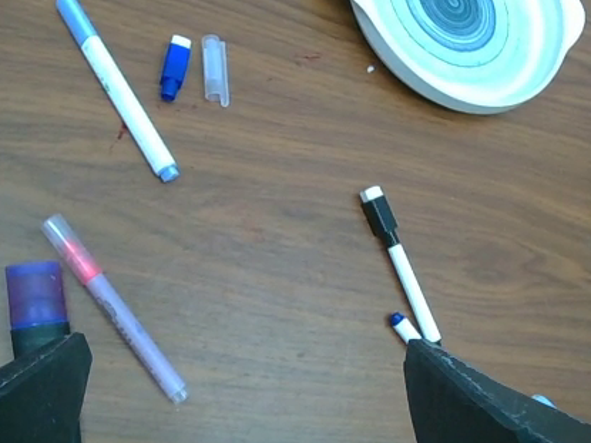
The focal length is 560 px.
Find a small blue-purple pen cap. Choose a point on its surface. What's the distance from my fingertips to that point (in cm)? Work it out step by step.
Where the fingertips would meet: at (244, 350), depth ≈ 14.8 cm
Small blue-purple pen cap: at (33, 282), depth ≈ 27.5 cm
Forward = object depth - fingertip depth = 27.5 - 14.8 = 12.7 cm
Right of the fingertips ≈ -11.2 cm
Down from the fingertips ≈ -1.2 cm
Distance = sqrt(forward^2 + right^2 + down^2) = sqrt(12.7^2 + (-11.2)^2 + (-1.2)^2) = 17.0 cm
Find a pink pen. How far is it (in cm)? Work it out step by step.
Position in the image: (56, 228)
Edge pixels: (48, 218), (182, 401)
Size in pixels = sqrt((182 - 48)^2 + (401 - 218)^2) = 227 px
Real size ≈ 12.0 cm
Depth = focal length * real size / size in pixels = 560 * 12.0 / 227 = 29.6 cm
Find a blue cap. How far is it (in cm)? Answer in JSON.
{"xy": [71, 12], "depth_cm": 31.7}
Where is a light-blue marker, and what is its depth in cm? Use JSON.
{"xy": [147, 138], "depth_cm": 31.9}
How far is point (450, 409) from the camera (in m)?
0.11
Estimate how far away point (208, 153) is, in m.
0.34
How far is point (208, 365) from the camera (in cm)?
31.2
